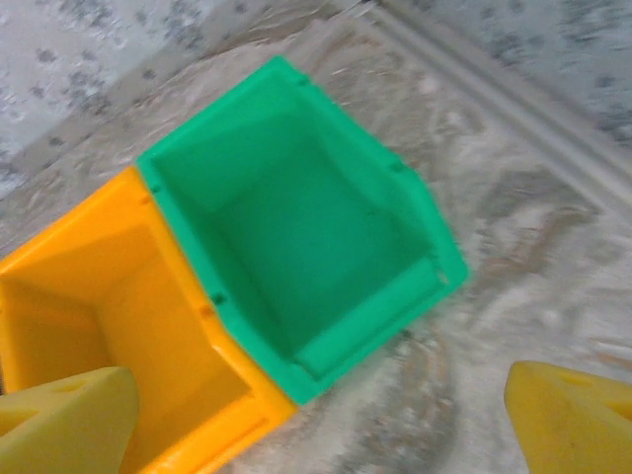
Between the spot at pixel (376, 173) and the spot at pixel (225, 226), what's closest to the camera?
The spot at pixel (376, 173) is nearer the lens.
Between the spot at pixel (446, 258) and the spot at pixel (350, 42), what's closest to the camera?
The spot at pixel (446, 258) is nearer the lens.
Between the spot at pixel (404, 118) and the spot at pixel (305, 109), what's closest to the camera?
The spot at pixel (305, 109) is nearer the lens.
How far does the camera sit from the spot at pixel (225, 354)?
Looks like 19.0 centimetres.
